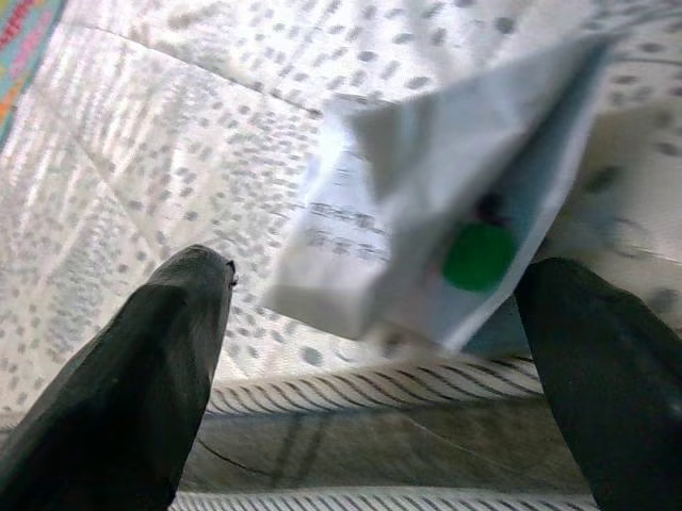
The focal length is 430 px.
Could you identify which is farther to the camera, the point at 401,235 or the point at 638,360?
the point at 401,235

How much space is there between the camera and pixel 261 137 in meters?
0.191

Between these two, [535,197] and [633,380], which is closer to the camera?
[633,380]

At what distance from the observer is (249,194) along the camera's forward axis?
0.183m

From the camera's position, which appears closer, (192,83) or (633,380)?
(633,380)

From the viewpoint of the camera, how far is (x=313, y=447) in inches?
5.12

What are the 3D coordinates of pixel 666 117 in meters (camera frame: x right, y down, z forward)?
(0.074, -0.031, 0.099)

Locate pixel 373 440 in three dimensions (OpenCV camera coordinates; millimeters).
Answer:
(9, 51, 119)

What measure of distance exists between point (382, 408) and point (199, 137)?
0.553ft

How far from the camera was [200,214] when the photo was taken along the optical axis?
20.1 cm

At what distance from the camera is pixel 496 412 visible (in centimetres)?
10.1

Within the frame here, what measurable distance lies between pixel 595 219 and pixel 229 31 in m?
0.218

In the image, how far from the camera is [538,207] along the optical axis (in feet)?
0.294

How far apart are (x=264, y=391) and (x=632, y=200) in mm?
113

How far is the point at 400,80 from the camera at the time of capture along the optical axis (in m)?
0.151

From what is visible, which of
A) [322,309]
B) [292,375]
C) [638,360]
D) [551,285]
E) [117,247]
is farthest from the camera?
[117,247]

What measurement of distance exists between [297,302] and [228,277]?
20 mm

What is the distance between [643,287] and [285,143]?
0.134 meters

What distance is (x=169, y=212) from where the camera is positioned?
217 mm

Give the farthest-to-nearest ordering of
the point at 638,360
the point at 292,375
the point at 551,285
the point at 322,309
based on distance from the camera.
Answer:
the point at 292,375 → the point at 322,309 → the point at 551,285 → the point at 638,360

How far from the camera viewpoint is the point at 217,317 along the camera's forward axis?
0.090 meters

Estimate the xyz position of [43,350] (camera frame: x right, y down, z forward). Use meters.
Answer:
(-0.165, 0.054, 0.241)
